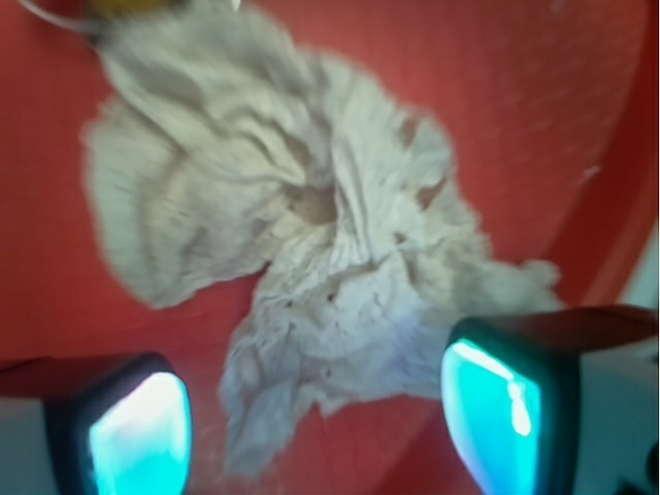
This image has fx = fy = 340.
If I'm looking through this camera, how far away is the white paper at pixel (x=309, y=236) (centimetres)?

around 7.2 centimetres

